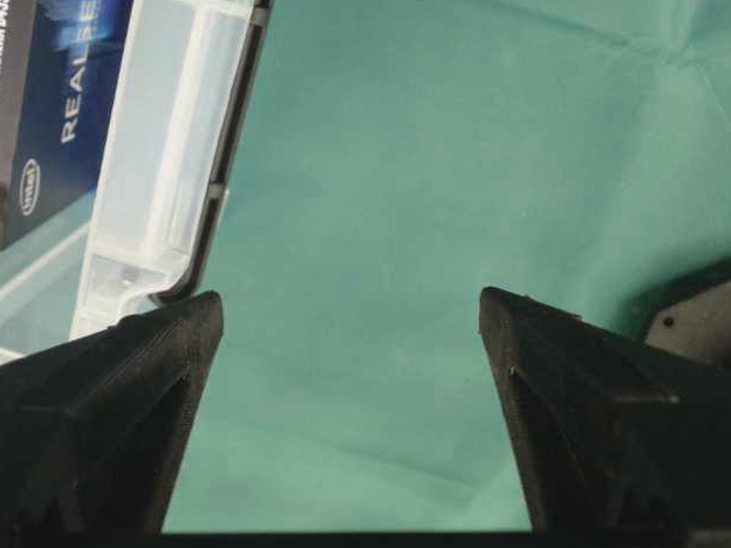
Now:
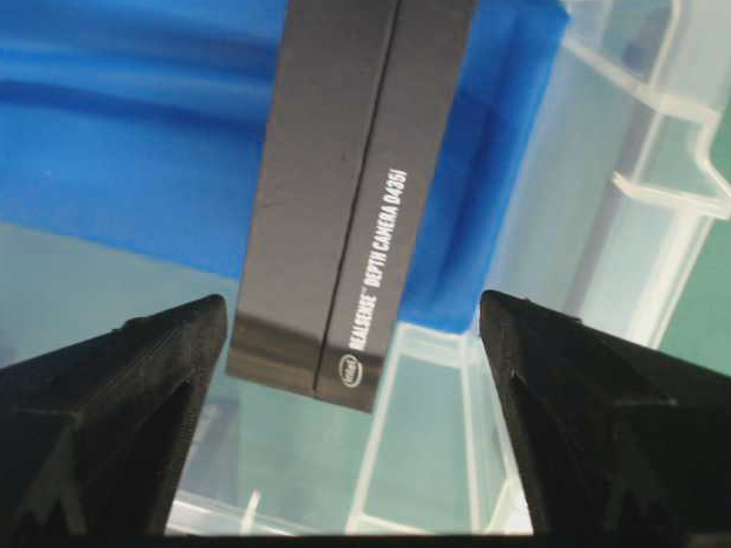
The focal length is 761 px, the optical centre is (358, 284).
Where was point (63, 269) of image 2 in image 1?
out of view
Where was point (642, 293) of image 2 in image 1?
[148, 148]
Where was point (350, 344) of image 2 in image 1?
out of view
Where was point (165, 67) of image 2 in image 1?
out of view
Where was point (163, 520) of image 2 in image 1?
on the gripper
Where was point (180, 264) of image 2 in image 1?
out of view
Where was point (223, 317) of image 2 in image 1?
on the gripper
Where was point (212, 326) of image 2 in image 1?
on the gripper
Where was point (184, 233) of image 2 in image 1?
out of view
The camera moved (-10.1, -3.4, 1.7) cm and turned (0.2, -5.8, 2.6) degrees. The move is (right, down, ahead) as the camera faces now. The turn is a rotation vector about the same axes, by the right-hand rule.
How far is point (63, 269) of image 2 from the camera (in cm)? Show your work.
Match in image 1: out of view, so can't triangulate
Depth ≈ 35.8 cm
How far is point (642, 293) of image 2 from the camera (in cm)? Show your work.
Match in image 1: (148, 148)
Lens distortion: small
Without the rotation = (148, 148) rotated by (-0.2, 5.8, -2.6) degrees = (223, 162)
Shift in x = 223 - 642 = -419 px
Pixels from centre = 223 - 358 = -135 px
Depth = (focal length * move right - pixels from centre * move ahead) / shift = (761 * (-10.1) - (-135) * 1.7) / (-419) = (-7686.1 - (-229.5)) / (-419) = -7456.6 / (-419) = 17.8 cm
